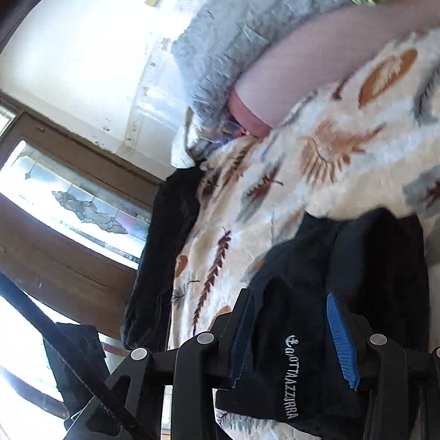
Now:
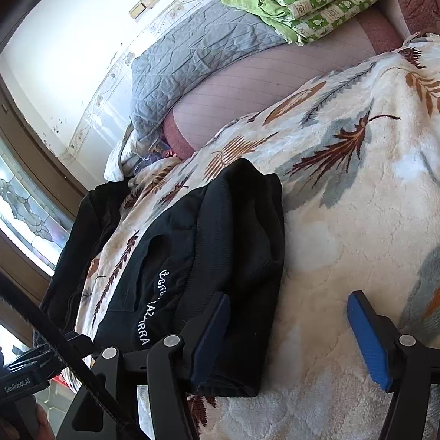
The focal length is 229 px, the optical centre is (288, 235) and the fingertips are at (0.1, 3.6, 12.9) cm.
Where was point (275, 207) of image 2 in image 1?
[420, 264]
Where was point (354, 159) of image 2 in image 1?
out of view
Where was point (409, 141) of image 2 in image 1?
out of view
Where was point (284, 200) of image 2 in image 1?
[427, 246]
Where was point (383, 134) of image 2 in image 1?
out of view
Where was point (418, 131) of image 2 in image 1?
out of view
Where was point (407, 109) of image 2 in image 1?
out of view
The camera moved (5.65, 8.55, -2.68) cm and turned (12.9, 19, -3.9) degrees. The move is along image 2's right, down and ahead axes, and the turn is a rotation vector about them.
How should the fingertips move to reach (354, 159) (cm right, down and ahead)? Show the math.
In image 1: out of view, so can't triangulate
Estimated depth ≈ 18.1 cm
Right of the camera ≈ 5.7 cm
Down from the camera ≈ -6.5 cm
Offset = (right, down, depth) - fingertips = (5.7, -6.5, 18.1) - (0.1, 3.6, 12.9) = (5.6, -10.1, 5.2) cm
Is that point where the fingertips would close? no
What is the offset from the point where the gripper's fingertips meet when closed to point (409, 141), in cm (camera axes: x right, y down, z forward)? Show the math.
In image 1: out of view, so can't triangulate
Estimated depth ≈ 14.6 cm
Right of the camera ≈ 9.3 cm
Down from the camera ≈ -7.2 cm
Offset = (right, down, depth) - fingertips = (9.3, -7.2, 14.6) - (0.1, 3.6, 12.9) = (9.2, -10.8, 1.7) cm
Is that point where the fingertips would close? no
